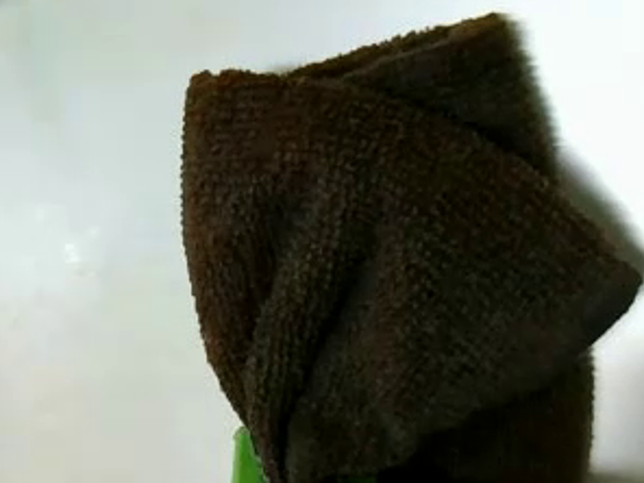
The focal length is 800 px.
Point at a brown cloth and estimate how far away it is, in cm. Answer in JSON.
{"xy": [407, 290], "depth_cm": 11.9}
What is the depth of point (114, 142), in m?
0.192
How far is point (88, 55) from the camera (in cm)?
19.3
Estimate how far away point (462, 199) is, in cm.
12.0
